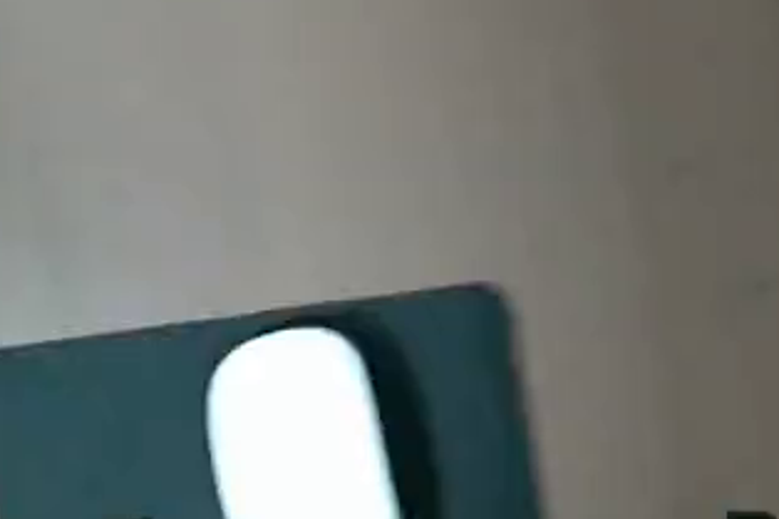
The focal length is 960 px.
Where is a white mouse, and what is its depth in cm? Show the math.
Position in the image: (303, 478)
Endpoints: (220, 504), (387, 466)
Size in the image = sqrt((387 - 220)^2 + (504 - 466)^2) = 171 px
Actual size ≈ 6.2 cm
Depth = focal length * actual size / size in the image = 960 * 6.2 / 171 = 34.8 cm
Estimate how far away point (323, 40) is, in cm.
33.4
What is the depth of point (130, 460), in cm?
35.4
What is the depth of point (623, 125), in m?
0.33
